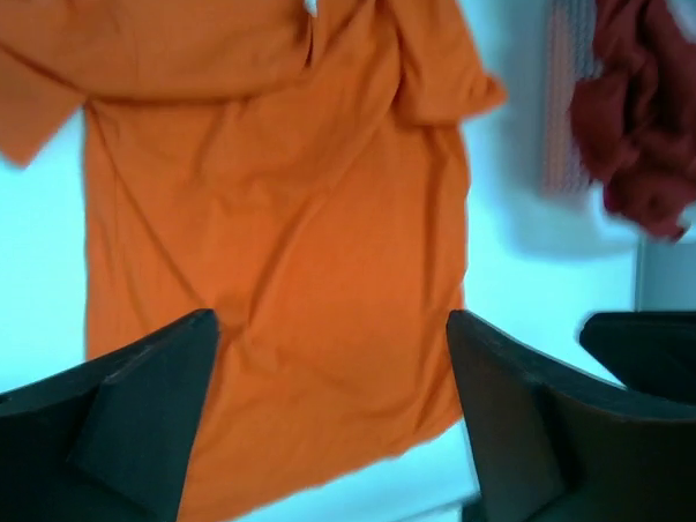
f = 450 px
Is the distance from the camera to point (470,328) smaller than the distance from the camera to point (248,284)? Reply YES or NO.
YES
Is the orange-red t-shirt at (275,216) less than 64 centimetres away from where the picture was taken? Reply YES or NO.
YES
i need the depth for the crimson t-shirt at (644,112)
Spell it out.
forty-three centimetres
How much distance separates the camera from point (240,28)? Spell it out.
thirty-six centimetres
Quick check: how far is point (253,54) from the crimson t-shirt at (644,112)? Spell it out.
thirty-six centimetres
what depth is point (379,498) at
Spell it out.
forty-seven centimetres
Camera distance of point (253,54)? Spell it out.
thirty-six centimetres
